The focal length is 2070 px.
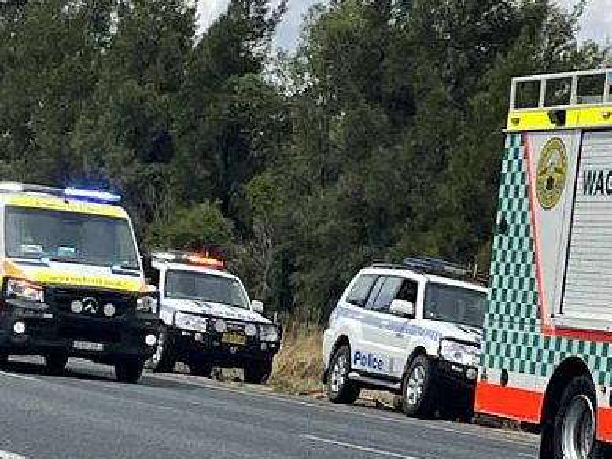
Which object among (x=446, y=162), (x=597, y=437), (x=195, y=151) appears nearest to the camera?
(x=597, y=437)

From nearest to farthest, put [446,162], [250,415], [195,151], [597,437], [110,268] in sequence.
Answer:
[597,437] → [250,415] → [110,268] → [446,162] → [195,151]

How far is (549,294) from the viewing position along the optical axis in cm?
1543

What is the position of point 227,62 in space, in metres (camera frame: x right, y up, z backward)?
(-2.62, 5.59, -69.24)

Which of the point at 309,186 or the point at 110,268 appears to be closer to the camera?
the point at 110,268

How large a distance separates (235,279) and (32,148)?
152ft

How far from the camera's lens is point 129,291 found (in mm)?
27015

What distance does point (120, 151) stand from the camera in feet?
222

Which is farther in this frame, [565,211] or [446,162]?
[446,162]

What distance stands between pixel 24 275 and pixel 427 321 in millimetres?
5220

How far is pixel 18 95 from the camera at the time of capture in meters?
79.7

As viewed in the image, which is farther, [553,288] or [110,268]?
[110,268]

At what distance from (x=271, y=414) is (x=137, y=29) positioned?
51.0 metres

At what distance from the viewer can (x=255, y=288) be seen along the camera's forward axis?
5717cm

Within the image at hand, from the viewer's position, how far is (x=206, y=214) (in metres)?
62.7

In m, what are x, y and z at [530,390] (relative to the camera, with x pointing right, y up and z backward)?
(1.70, -1.22, -15.62)

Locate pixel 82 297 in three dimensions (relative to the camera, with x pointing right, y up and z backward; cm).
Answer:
(-286, -88, -2675)

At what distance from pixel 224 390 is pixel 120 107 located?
40839mm

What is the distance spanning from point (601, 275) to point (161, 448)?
3703 millimetres

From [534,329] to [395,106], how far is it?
3845 centimetres

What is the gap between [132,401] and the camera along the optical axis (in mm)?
22110

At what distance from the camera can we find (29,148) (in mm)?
79897

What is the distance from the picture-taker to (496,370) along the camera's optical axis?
53.2 feet
